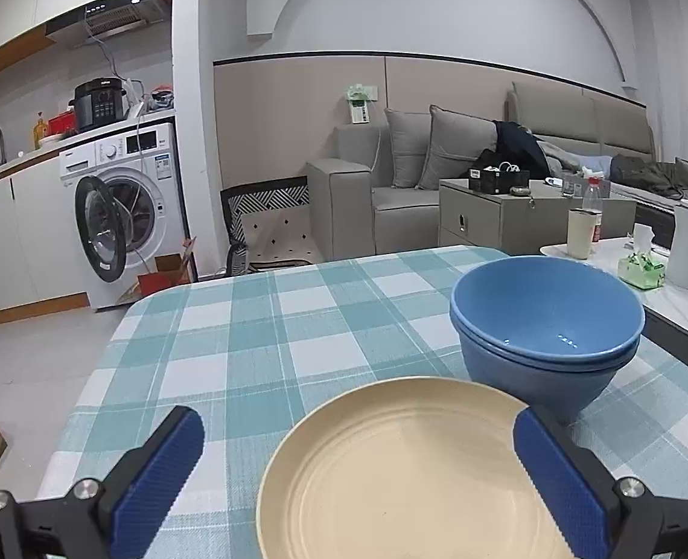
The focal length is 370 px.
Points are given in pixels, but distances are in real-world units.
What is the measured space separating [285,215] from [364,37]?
1.253 metres

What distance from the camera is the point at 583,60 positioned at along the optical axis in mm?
2222

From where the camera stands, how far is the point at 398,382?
0.265 metres

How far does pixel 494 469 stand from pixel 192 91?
1750 millimetres

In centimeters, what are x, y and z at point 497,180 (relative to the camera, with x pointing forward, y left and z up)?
(103.1, -46.2, 30.7)

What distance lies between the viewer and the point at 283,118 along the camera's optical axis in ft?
6.700

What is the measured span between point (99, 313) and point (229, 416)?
5.666 feet

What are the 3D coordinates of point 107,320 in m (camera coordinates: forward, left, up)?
(1.529, 1.149, -0.180)

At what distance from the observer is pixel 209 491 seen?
233mm

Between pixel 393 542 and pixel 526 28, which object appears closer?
pixel 393 542

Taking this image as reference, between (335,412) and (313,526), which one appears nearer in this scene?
(313,526)

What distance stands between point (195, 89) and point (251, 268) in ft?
3.212

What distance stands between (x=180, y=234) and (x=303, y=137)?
3.138ft

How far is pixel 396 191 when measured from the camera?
1.888 metres

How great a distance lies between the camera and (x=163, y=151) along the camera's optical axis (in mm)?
1457

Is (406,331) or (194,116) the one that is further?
(194,116)

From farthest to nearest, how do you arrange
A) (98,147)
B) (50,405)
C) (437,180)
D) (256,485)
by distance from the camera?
(437,180)
(98,147)
(50,405)
(256,485)

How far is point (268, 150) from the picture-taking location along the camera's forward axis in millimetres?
2098

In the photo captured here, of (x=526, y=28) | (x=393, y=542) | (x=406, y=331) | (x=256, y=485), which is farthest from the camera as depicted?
(x=526, y=28)

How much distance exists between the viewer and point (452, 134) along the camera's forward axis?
175.2 cm

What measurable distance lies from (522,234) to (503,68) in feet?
6.097

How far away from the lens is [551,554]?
0.146 metres

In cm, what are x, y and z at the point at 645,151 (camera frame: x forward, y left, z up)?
(247.9, -281.1, 127.1)
